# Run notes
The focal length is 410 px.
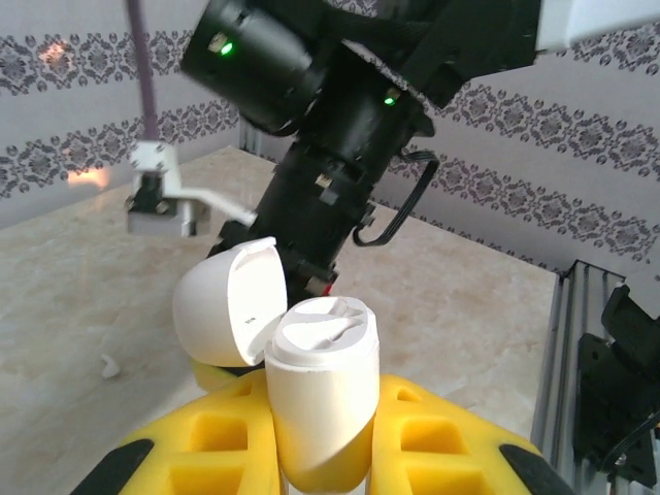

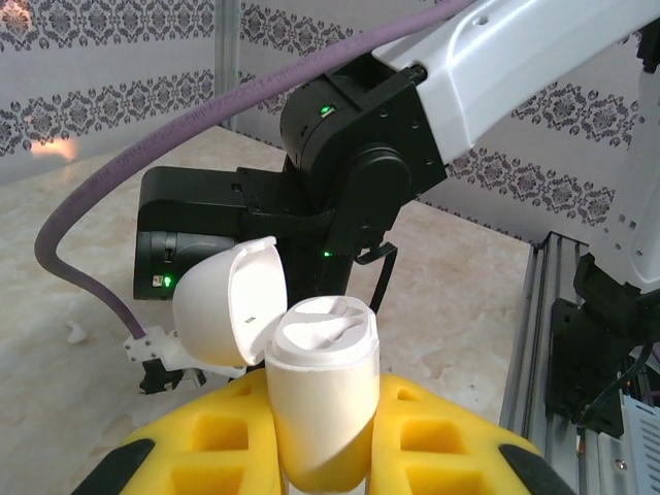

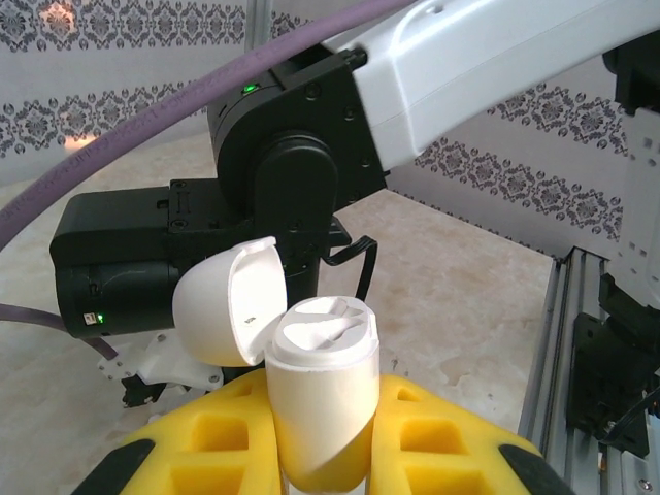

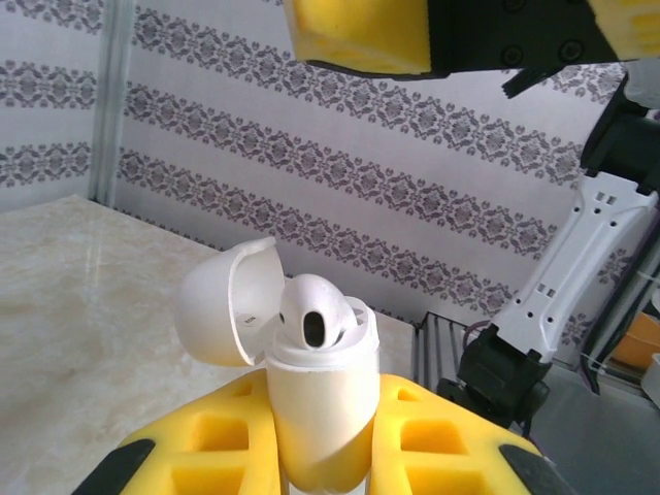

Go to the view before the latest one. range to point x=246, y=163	6.1 inches.
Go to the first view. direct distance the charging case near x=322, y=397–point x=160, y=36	30.3 inches.
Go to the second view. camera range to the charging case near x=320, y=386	2.6 inches.
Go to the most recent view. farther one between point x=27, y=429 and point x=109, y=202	Point x=109, y=202.
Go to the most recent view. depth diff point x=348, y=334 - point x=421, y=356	-22.8 inches.
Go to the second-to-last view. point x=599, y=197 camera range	26.0 inches.
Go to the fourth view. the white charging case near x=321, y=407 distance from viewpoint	2.7 inches.
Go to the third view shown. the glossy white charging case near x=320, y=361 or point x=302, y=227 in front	The glossy white charging case near x=320, y=361.
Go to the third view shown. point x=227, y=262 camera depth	2.9 inches.
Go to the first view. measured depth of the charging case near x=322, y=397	2.6 inches.
